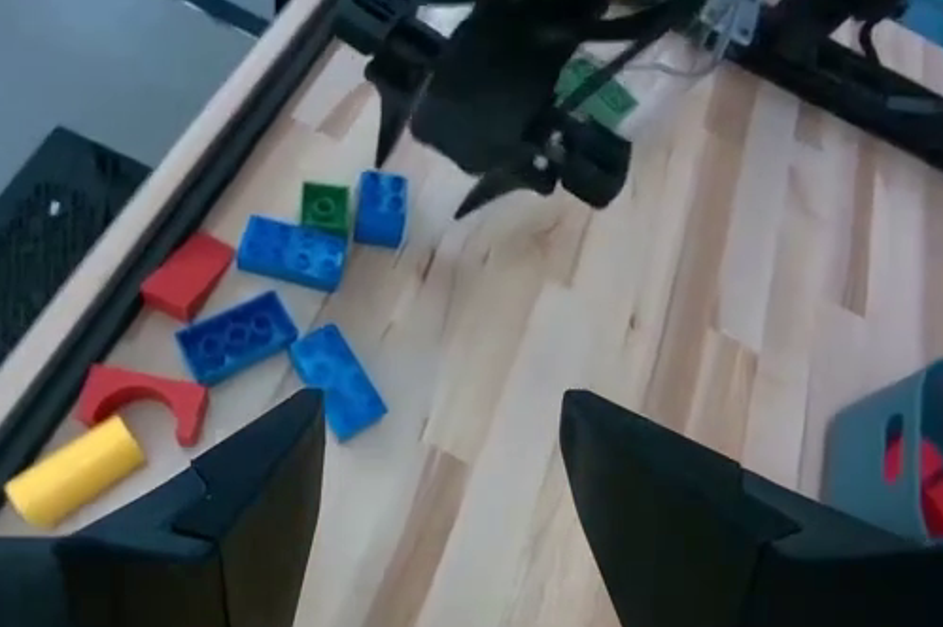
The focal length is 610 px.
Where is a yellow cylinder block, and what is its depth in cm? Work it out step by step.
Position in the image: (68, 478)
Opposite edges: (59, 450), (91, 499)
Apparent size = √((91 − 59)² + (499 − 450)²) = 59 px
Actual size ≈ 3.0 cm
Depth = focal length × actual size ÷ apparent size = 610 × 3.0 ÷ 59 = 31.0 cm
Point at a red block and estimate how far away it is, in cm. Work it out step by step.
Position in the image: (182, 282)
Opposite edges: (167, 261), (211, 290)
Apparent size = √((211 − 167)² + (290 − 261)²) = 53 px
Actual size ≈ 3.2 cm
Depth = focal length × actual size ÷ apparent size = 610 × 3.2 ÷ 53 = 36.8 cm
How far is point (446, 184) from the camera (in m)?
0.455
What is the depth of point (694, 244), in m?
0.485
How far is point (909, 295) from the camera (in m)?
0.514
